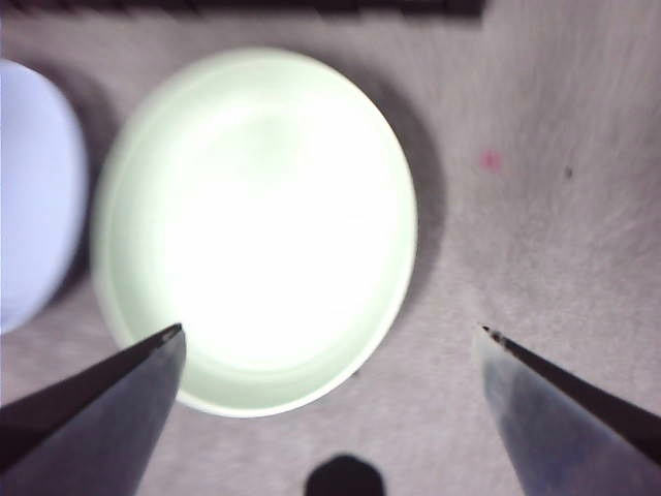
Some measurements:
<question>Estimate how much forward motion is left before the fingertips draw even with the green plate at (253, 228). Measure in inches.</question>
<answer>Approximately 6.0 inches</answer>
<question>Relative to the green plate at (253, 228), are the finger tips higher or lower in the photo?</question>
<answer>Lower</answer>
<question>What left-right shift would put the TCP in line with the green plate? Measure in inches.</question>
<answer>2.0 inches left</answer>
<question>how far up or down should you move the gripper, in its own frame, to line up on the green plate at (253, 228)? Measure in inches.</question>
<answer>0.8 inches down</answer>
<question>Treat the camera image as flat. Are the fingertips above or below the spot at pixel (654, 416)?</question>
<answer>Above</answer>
